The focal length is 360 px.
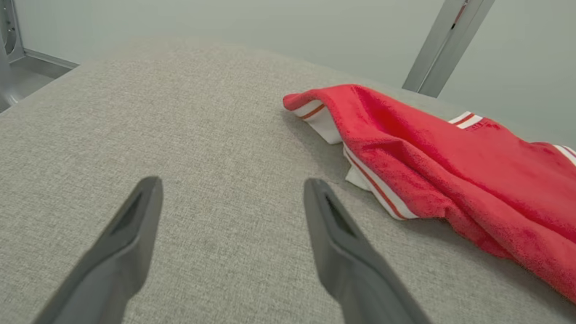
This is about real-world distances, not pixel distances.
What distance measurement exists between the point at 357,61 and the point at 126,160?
62.0 cm

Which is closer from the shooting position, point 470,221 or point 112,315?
point 112,315

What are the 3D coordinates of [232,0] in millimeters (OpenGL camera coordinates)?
(-114, 335, -731)

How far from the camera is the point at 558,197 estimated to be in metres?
0.26

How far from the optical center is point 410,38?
28.64 inches

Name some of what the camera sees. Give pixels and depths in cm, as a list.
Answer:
- garment (484,188): 25.5 cm

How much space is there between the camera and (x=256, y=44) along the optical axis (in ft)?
2.53

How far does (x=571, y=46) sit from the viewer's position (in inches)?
27.30

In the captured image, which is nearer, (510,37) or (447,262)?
(447,262)

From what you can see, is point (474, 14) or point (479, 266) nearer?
point (479, 266)

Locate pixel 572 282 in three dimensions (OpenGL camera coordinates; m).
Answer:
(0.156, -0.067, -0.219)

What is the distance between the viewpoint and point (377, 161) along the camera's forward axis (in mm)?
241

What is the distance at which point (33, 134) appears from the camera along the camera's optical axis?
24.0 centimetres

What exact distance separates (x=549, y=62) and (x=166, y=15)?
748mm

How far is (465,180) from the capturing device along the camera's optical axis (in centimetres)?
25.8

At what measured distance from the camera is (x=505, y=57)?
0.72m

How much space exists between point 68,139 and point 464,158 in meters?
0.28

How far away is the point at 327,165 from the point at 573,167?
245mm
